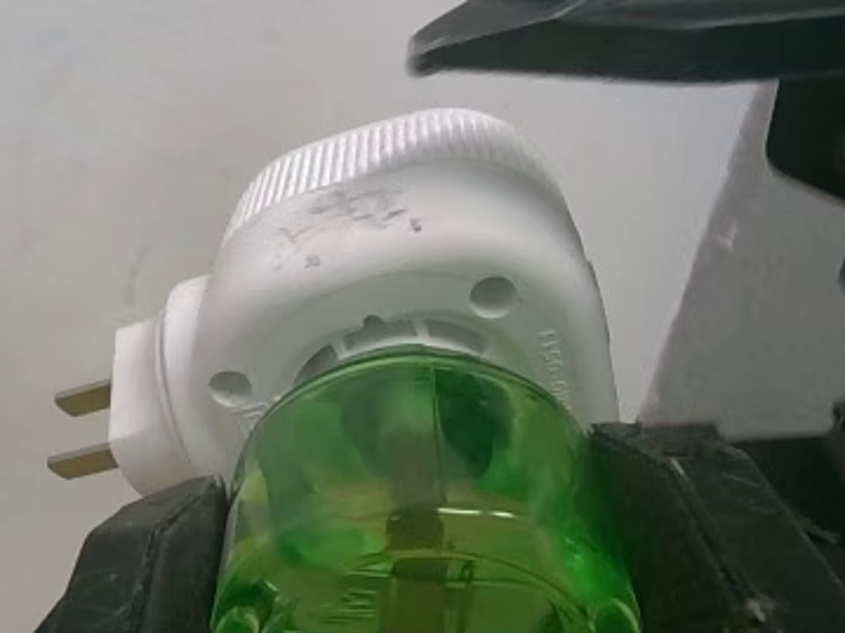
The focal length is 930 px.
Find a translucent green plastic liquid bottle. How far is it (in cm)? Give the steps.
Position in the image: (424, 610)
Endpoints: (215, 628), (605, 511)
Span in pixels = sqrt((605 - 215)^2 + (628 - 511)^2) = 407 px
Physical span: about 4.0 cm
Distance from the camera = focal length * physical span / span in pixels = 930 * 4.0 / 407 = 9.1 cm
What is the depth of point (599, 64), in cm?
9.5
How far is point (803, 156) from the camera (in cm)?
14.9
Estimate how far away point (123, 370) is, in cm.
13.2
